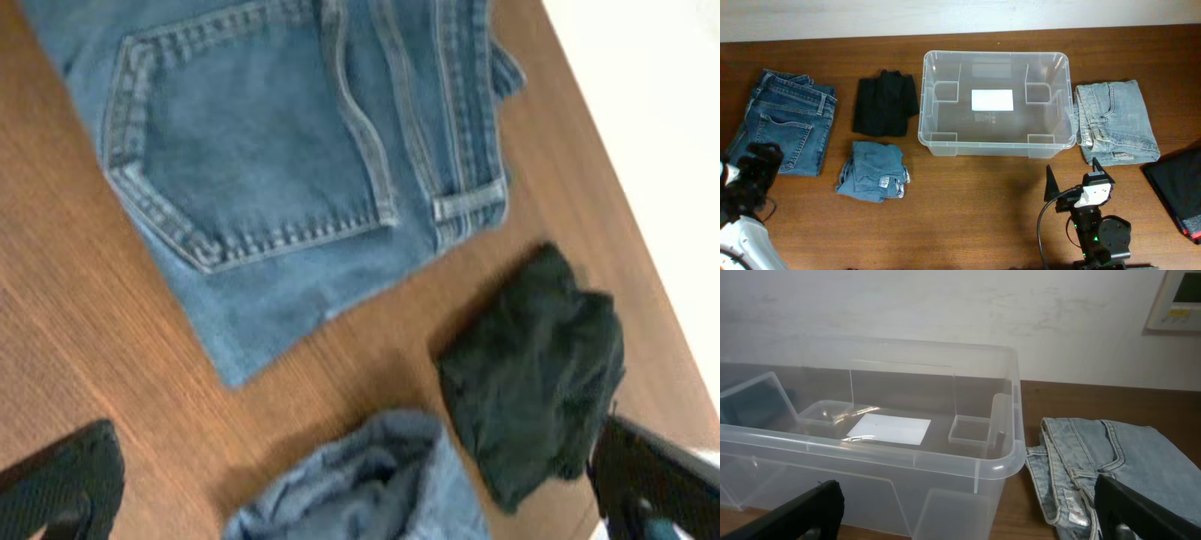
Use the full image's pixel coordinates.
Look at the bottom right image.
[request] The light jeans at pixel x=1111, y=461 — how far ahead of the fingertips along the approach axis? Answer in cm. Leave out the unit.
[reply] 18.5
[request] If you want to line up with the light jeans at pixel x=1111, y=461, is it a left or a right move?
[reply] right
